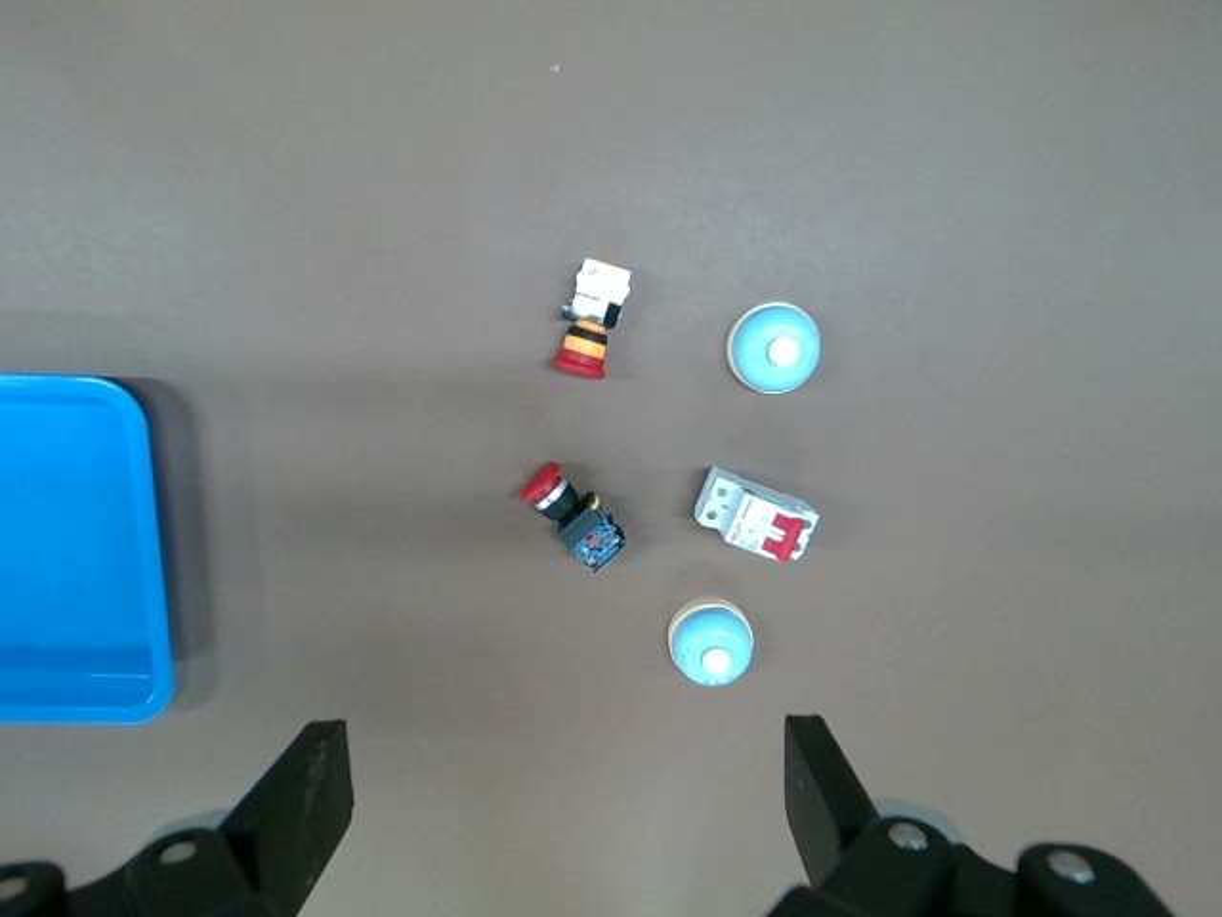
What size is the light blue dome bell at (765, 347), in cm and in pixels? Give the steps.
Actual size: about 6.1 cm
Edge pixels: (728, 347), (820, 347)
Size in the image = 820 - 728 = 92 px
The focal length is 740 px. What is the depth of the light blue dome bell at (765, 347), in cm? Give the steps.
Distance from the camera = focal length * actual size / size in the image = 740 * 6.1 / 92 = 49.1 cm
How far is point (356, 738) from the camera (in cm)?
59.4
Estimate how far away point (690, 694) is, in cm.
58.6
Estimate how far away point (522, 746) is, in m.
0.595
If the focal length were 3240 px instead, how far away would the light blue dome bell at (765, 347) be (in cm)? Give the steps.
Distance from the camera = focal length * actual size / size in the image = 3240 * 6.1 / 92 = 214.8 cm
